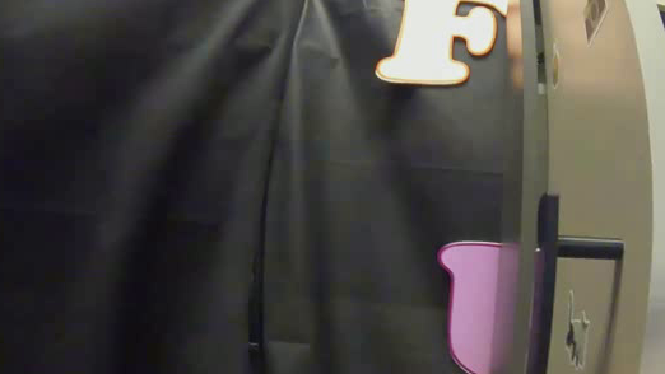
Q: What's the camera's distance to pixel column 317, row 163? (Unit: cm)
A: I'd say 76.3 cm.
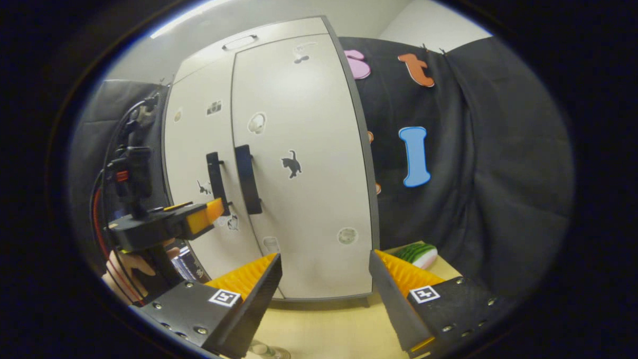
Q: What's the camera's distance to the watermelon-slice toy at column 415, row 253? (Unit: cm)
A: I'd say 45.9 cm.
